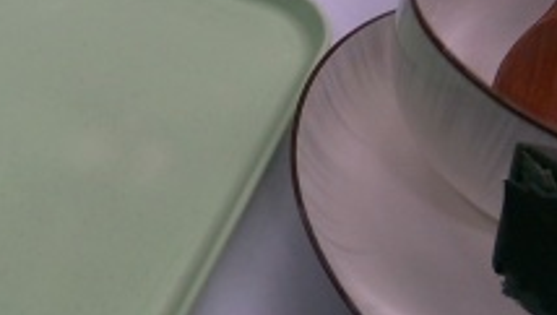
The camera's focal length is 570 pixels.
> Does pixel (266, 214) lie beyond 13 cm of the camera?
yes
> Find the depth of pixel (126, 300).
16.6 cm
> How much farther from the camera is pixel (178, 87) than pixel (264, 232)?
3.2 cm
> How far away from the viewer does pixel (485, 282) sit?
18.4 cm
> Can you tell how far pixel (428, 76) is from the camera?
15.3 cm
